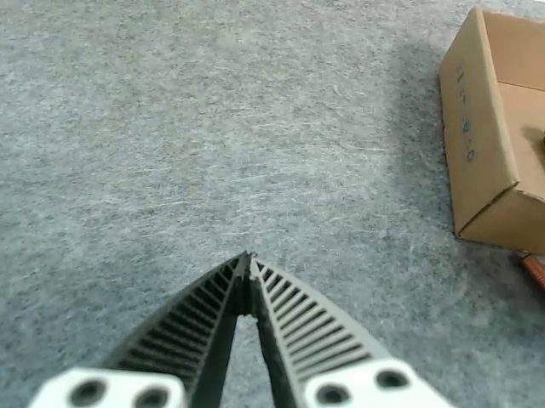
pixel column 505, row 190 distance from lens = 18cm
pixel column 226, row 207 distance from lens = 22cm
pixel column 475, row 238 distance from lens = 21cm
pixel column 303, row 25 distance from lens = 32cm
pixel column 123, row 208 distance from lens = 21cm
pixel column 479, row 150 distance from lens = 21cm
